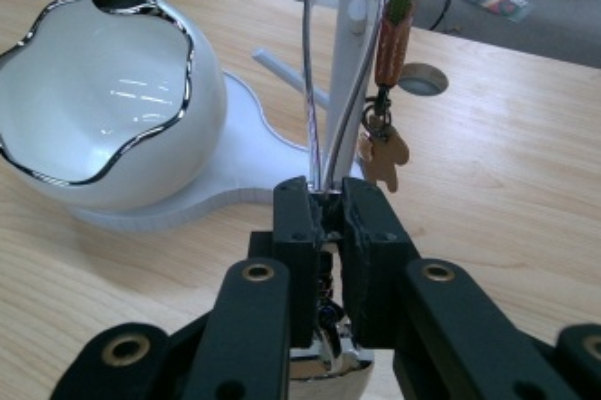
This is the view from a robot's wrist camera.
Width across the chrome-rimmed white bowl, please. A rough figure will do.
14 centimeters.
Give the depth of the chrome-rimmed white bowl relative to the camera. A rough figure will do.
27 centimeters.
